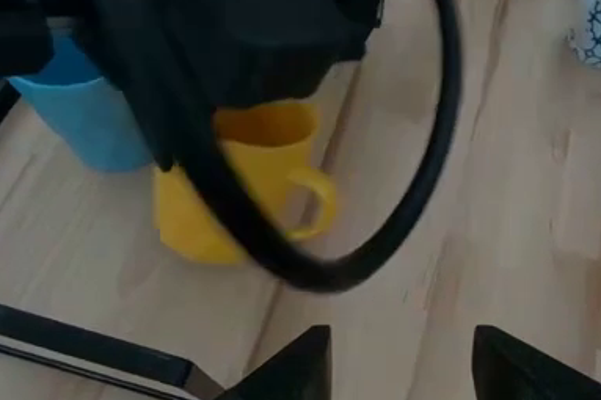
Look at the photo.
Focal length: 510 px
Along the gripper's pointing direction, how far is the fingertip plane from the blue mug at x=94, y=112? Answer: 21.9 cm.
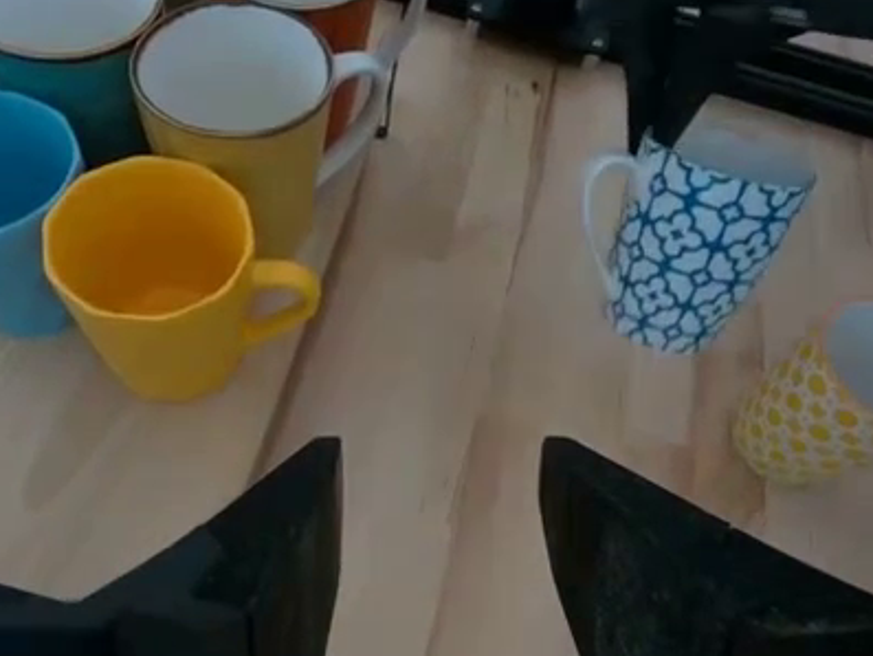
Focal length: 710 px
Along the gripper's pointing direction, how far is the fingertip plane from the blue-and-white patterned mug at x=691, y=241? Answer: 27.6 cm.
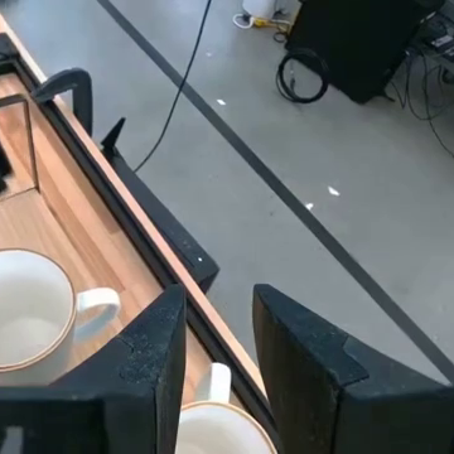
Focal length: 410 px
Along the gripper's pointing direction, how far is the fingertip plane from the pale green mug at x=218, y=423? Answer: 11.9 cm.
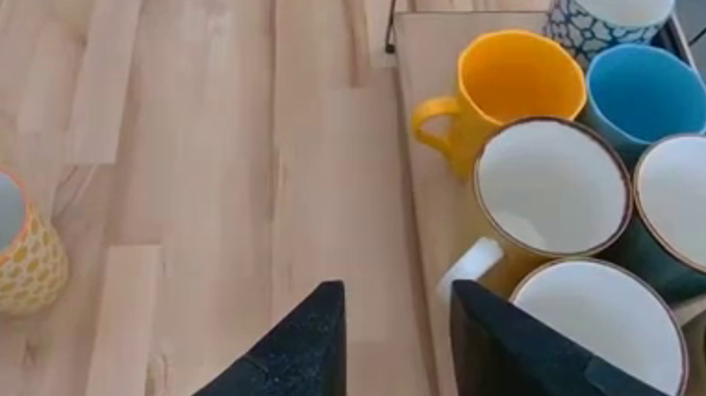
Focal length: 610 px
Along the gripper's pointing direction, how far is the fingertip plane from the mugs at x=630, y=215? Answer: 22.7 cm.
